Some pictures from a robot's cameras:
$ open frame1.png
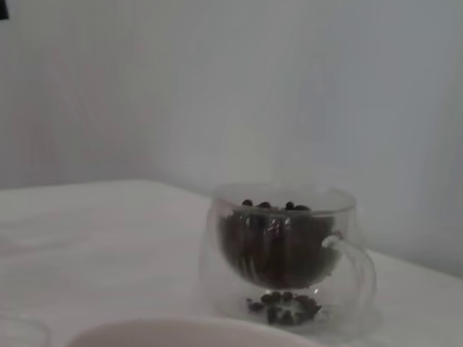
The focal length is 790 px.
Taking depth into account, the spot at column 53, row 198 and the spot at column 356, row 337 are 402 mm apart.
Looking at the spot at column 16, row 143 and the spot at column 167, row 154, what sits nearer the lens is the spot at column 167, row 154.
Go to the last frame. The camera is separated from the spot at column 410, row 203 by 598 mm.
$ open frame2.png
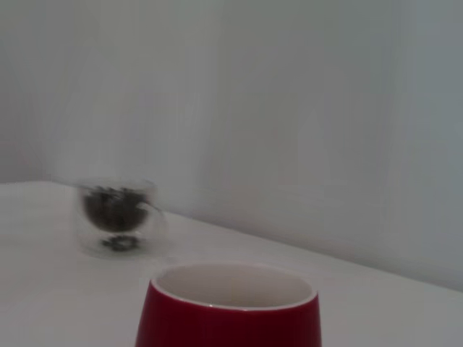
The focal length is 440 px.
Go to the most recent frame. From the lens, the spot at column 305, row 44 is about 527 mm away.
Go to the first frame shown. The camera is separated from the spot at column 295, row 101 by 678 mm.
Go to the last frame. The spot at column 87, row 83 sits 743 mm from the camera.
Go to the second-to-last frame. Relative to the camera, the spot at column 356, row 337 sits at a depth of 439 mm.
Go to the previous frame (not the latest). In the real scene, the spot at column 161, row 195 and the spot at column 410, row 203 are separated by 278 mm, point to point.
